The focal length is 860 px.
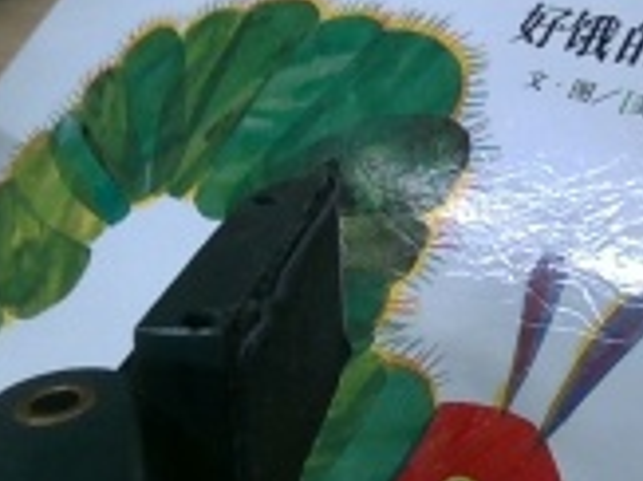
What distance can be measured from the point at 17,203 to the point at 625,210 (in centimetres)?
13.0

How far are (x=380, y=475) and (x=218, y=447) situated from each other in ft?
0.090

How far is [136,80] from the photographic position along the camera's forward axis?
18.3 centimetres

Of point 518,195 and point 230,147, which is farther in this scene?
point 230,147

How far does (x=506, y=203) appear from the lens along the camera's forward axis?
10.6 centimetres

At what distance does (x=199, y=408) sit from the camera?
0.074 metres

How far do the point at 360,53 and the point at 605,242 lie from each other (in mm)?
64

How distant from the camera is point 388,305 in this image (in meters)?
0.105

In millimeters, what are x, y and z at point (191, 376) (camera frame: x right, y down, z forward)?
(-10, 11, 73)

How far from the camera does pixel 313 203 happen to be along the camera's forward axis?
0.094 meters

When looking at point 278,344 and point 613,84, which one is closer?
point 278,344

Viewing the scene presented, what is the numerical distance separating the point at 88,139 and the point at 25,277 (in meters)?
0.029

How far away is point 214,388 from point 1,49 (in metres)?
0.202

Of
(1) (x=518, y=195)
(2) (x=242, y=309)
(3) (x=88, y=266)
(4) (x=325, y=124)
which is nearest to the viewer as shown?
(2) (x=242, y=309)

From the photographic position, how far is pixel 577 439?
0.089 m

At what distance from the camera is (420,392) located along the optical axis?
0.321 feet

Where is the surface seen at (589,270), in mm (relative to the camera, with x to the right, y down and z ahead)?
(31, 4, 95)

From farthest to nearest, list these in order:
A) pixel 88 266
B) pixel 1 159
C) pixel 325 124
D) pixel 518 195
pixel 1 159 → pixel 88 266 → pixel 325 124 → pixel 518 195

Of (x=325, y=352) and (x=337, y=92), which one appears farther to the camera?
(x=337, y=92)

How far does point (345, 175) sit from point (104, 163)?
0.068 meters

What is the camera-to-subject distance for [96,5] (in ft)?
0.673

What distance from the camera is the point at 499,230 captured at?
0.104 m

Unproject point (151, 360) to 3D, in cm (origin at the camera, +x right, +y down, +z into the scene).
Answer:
(-1.3, 0.9, 7.3)
